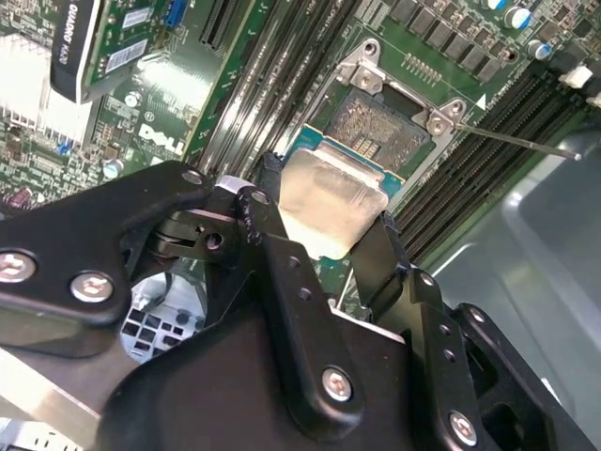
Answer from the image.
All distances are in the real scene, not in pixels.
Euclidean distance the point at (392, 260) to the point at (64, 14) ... 5.1 in
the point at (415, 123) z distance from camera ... 7.7 in
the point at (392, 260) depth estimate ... 5.0 in
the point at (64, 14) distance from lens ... 4.4 in
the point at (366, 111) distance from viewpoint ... 7.6 in
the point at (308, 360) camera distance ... 2.5 in
